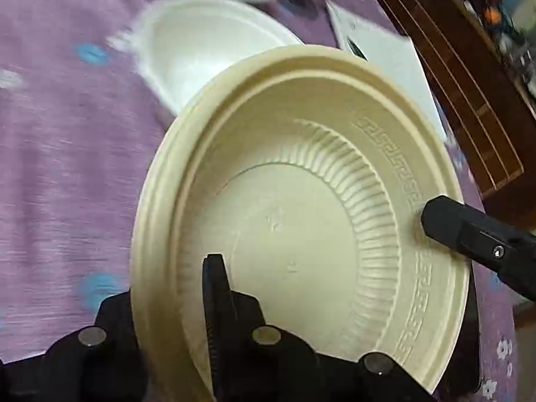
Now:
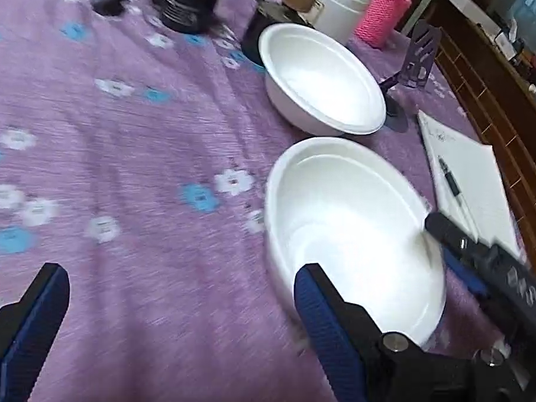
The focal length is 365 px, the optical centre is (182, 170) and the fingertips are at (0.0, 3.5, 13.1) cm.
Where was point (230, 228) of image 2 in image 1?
[119, 76]
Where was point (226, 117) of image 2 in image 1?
out of view
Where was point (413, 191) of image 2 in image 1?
[292, 36]
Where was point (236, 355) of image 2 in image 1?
[121, 178]
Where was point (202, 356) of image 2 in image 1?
[89, 178]
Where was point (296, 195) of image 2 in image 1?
[176, 42]
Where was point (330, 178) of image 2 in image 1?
[212, 31]
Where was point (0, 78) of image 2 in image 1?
out of view
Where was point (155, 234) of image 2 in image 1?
[51, 82]
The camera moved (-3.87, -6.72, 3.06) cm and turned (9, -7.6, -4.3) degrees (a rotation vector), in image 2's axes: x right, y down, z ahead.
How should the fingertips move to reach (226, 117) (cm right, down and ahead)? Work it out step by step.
Same point in image 1: out of view, so can't triangulate
Depth by eye ≈ 29.2 cm
Right of the camera = (x − centre x) × depth / focal length = (226 − 182) × 29.2 / 365 = 3.5 cm
Down from the camera = (y − centre y) × depth / focal length = (117 − 170) × 29.2 / 365 = -4.2 cm
Offset = (right, down, depth) − fingertips = (3.5, -4.2, 29.2) − (0.0, 3.5, 13.1) = (3.5, -7.7, 16.1) cm
Would the fingertips close on that exact spot? no
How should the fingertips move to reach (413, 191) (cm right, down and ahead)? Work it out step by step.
Same point in image 1: (292, 36)
Lens distortion: too large to triangulate
Depth by eye ≈ 23.4 cm
Right of the camera ≈ 17.4 cm
Down from the camera ≈ 1.6 cm
Offset = (right, down, depth) − fingertips = (17.4, 1.6, 23.4) − (0.0, 3.5, 13.1) = (17.4, -1.9, 10.3) cm
Would the fingertips close on that exact spot? no
